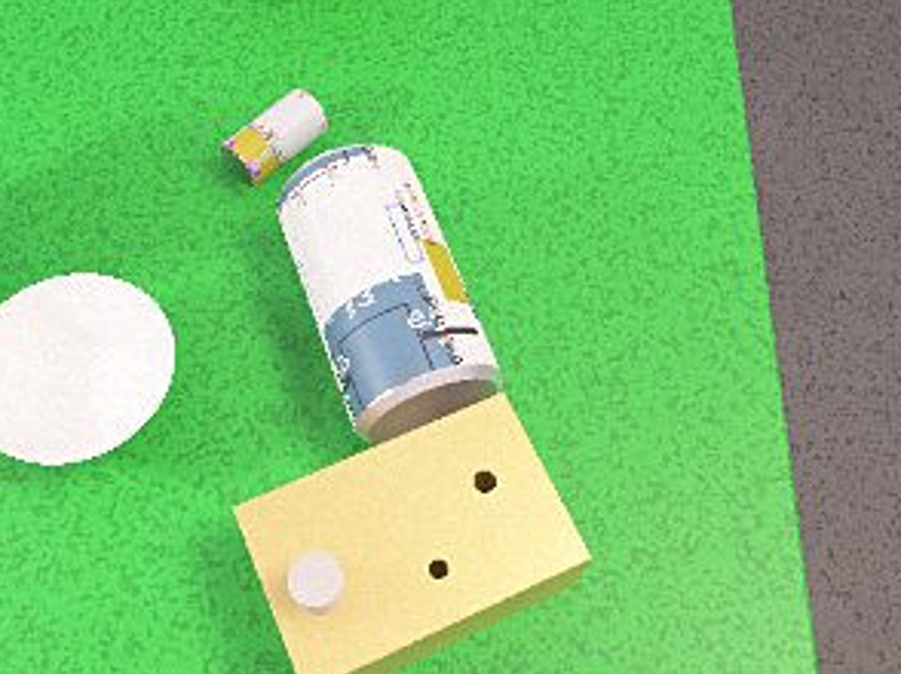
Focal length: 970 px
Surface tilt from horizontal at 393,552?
about 0°

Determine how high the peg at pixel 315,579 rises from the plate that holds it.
about 1.7 centimetres

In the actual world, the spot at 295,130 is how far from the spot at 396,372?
about 16.4 centimetres

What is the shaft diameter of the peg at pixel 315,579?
about 1.9 centimetres

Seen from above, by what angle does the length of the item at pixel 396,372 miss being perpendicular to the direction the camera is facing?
about 69°

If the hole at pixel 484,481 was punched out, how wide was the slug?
about 0.9 centimetres

